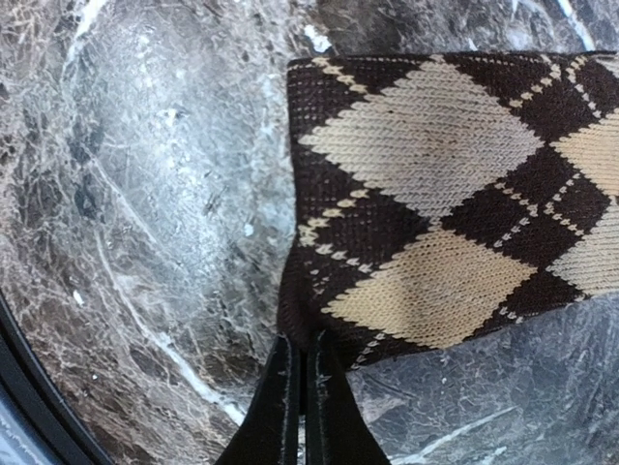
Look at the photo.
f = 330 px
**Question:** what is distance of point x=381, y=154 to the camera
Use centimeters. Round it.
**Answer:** 7 centimeters

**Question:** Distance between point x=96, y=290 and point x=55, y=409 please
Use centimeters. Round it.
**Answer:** 8 centimeters

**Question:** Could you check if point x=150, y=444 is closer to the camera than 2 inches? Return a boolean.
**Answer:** false

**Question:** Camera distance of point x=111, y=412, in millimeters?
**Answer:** 105 millimeters

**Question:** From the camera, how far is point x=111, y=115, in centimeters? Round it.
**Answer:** 8 centimeters

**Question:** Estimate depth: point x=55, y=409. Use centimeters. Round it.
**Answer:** 11 centimeters

